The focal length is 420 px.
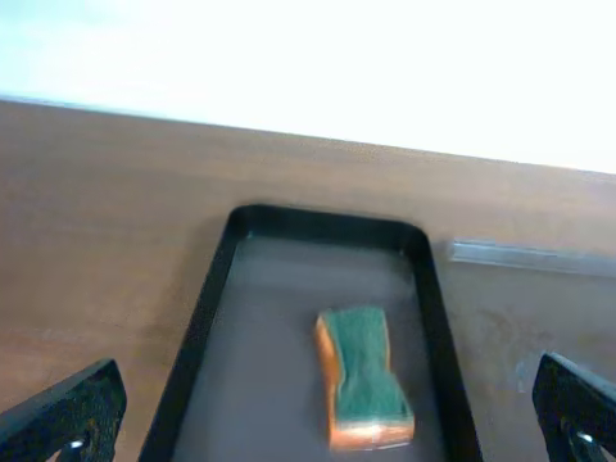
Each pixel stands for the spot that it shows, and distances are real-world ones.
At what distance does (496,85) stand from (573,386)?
0.599 m

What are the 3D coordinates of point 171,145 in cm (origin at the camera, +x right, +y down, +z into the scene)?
(-18.0, -11.3, 56.2)

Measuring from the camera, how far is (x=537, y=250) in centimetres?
43.9

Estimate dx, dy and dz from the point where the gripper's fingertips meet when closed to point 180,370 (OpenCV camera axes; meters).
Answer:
(-0.086, 0.055, 0.176)

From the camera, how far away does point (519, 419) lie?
11.46 inches

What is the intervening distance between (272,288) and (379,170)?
0.900 ft

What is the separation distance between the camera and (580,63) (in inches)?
21.89

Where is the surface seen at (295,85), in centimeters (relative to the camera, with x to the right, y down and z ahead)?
(-1.7, -20.9, 59.9)

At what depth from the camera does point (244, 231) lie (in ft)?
1.349

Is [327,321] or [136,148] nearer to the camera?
[327,321]

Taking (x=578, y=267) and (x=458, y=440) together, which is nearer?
(x=458, y=440)

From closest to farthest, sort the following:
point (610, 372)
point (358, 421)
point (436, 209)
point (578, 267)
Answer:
1. point (358, 421)
2. point (610, 372)
3. point (578, 267)
4. point (436, 209)

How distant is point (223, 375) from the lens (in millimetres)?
295

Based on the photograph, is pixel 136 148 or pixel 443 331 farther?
pixel 136 148

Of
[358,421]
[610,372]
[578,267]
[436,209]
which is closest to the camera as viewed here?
[358,421]

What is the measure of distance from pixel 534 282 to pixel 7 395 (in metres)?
0.448

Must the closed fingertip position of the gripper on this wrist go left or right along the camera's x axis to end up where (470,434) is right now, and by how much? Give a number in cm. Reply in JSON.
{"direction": "right", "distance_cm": 9.4}

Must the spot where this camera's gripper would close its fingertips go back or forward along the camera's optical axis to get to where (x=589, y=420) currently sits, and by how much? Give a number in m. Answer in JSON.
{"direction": "back", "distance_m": 0.022}

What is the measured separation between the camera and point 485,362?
0.327 meters

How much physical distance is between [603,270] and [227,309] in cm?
40.0

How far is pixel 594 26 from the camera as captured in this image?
0.528 meters

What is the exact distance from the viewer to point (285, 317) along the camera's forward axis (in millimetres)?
342

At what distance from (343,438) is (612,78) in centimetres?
62.2

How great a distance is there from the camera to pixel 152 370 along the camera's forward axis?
29.9 centimetres

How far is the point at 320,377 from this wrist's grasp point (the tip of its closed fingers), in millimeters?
218

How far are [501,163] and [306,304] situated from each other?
1.443 feet

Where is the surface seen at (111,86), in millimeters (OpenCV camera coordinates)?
(-282, -207, 613)
